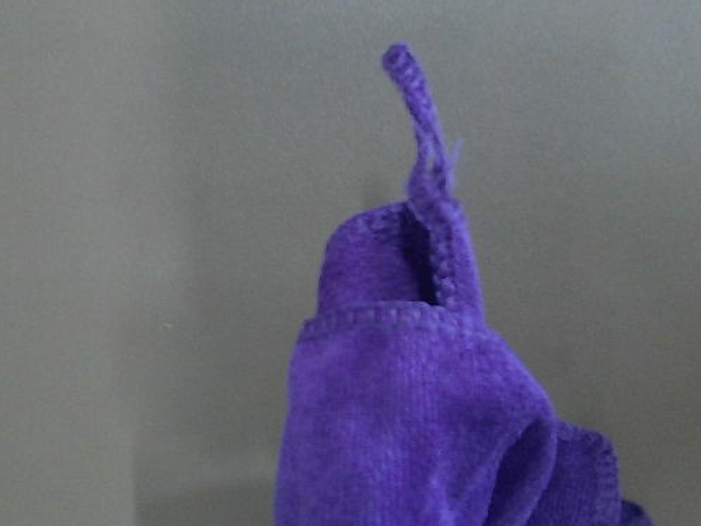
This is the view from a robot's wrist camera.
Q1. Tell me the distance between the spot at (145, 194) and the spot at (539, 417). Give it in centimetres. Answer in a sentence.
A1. They're about 13.2 cm apart.

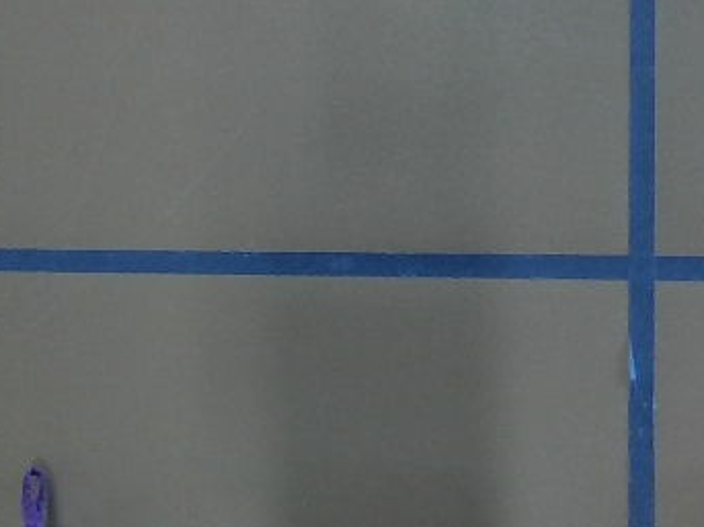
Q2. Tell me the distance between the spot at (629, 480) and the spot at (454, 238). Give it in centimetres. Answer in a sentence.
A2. They're about 11.8 cm apart.

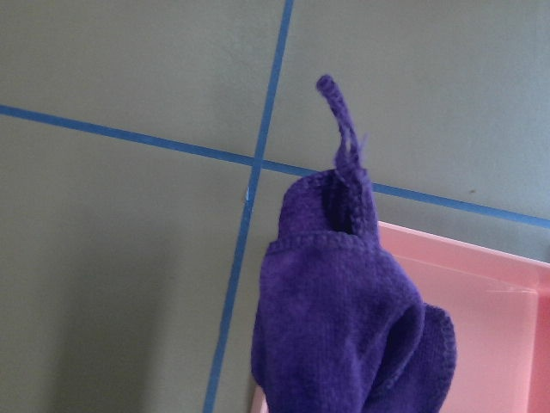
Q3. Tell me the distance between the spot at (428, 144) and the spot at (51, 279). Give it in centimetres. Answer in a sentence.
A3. They're about 44.3 cm apart.

